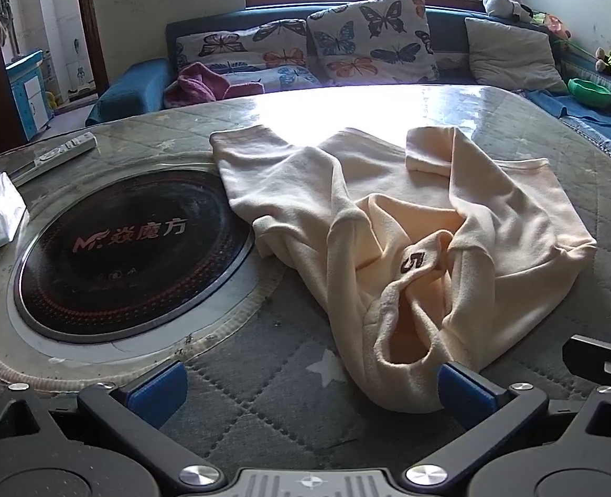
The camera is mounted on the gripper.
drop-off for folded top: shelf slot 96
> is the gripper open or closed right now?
The gripper is open.
> The spot at pixel column 275, row 452 is how far from the camera?
It's 160 mm away.
> What's the distance to the remote at column 60, row 152 from the camera position?
Approximately 419 mm.
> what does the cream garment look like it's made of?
Soft fabric
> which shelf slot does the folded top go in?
Slot 96
> Which of the two, the spot at pixel column 300, row 277 or the round quilted table at column 259, row 404, is further from the camera?
That would be the spot at pixel column 300, row 277.
> So how far away from us is the black round hotplate at column 128, row 257 in this picture?
It's 279 mm away.
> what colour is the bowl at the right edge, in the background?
The bowl is green.
